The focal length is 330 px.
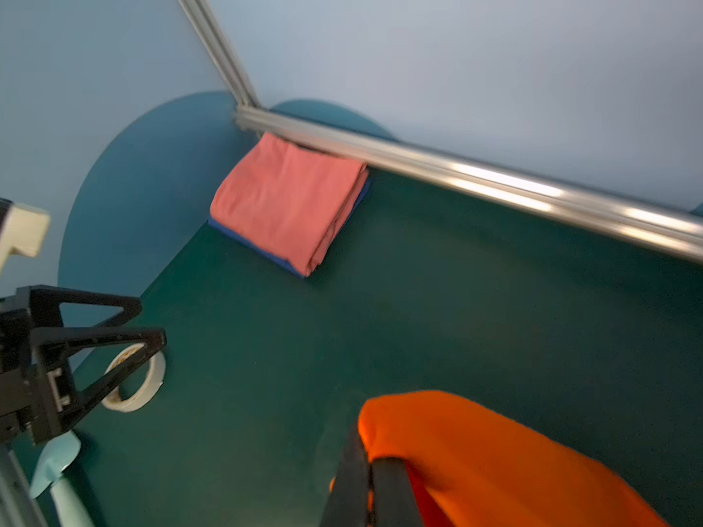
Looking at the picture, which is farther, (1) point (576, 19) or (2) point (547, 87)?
(2) point (547, 87)

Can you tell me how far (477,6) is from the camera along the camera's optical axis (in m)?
0.337

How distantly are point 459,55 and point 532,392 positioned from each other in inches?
15.66

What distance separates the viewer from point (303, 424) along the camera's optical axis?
1.495 ft

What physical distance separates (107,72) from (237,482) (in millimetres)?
607

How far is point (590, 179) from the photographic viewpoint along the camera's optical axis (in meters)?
0.421

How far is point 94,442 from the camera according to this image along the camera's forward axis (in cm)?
52.7

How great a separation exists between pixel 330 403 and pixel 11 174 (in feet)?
1.819

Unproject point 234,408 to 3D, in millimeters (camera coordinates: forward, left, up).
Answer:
(493, 170, -199)

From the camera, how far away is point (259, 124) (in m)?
0.699

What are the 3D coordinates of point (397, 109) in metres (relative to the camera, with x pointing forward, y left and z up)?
(0.513, -0.075, 0.230)

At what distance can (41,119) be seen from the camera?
1.603 ft

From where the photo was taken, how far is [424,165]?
536mm

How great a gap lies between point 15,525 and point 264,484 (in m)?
0.378

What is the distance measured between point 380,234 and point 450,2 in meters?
0.325

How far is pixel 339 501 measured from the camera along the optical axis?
0.067 m

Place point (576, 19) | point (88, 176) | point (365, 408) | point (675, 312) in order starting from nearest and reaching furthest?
point (365, 408) < point (576, 19) < point (675, 312) < point (88, 176)

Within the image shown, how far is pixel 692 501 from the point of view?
1.040 feet

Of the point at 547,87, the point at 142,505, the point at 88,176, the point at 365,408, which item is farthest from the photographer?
the point at 88,176

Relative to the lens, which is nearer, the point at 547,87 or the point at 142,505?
the point at 547,87

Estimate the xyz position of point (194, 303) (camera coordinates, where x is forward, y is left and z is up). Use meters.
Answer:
(0.616, 0.288, -0.067)

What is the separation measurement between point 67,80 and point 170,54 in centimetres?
16.2

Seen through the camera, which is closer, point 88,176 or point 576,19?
point 576,19
